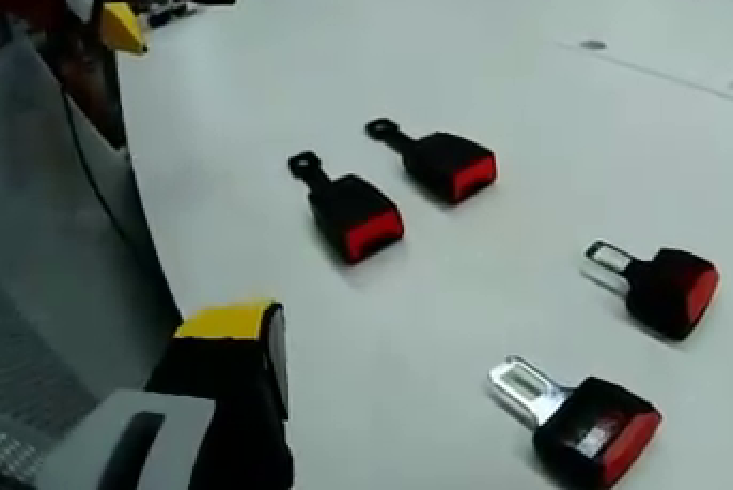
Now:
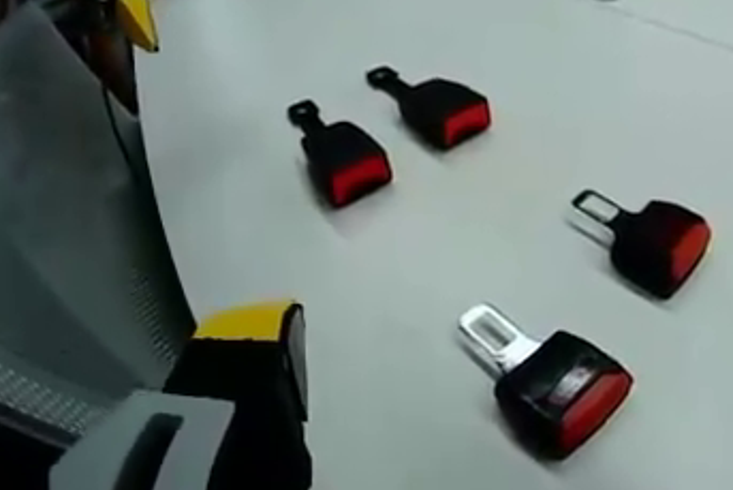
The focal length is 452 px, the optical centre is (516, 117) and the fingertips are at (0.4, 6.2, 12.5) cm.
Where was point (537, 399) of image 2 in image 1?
[577, 442]
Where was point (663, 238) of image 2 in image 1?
[680, 283]
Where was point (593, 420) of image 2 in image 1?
[628, 457]
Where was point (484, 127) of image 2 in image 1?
[490, 181]
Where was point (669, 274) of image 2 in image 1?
[685, 317]
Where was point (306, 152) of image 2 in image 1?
[313, 207]
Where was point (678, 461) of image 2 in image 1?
[705, 488]
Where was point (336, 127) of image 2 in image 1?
[343, 181]
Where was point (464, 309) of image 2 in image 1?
[493, 363]
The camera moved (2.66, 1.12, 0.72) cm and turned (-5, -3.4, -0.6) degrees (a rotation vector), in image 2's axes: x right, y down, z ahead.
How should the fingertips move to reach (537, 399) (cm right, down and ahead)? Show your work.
In image 1: (577, 442)
Lens distortion: too large to triangulate
Depth by eye ≈ 16.2 cm
Right of the camera ≈ 0.9 cm
Down from the camera ≈ 11.7 cm
Offset = (right, down, depth) - fingertips = (0.9, 11.7, 16.2) - (0.4, 6.2, 12.5) = (0.5, 5.5, 3.7) cm
If I closed now, would that point be between the fingertips? no
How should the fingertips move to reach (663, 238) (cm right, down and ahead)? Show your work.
In image 1: (680, 283)
Lens distortion: too large to triangulate
Depth by eye ≈ 23.6 cm
Right of the camera ≈ 8.2 cm
Down from the camera ≈ 6.7 cm
Offset = (right, down, depth) - fingertips = (8.2, 6.7, 23.6) - (0.4, 6.2, 12.5) = (7.8, 0.5, 11.1) cm
If I closed now, would that point be between the fingertips? no
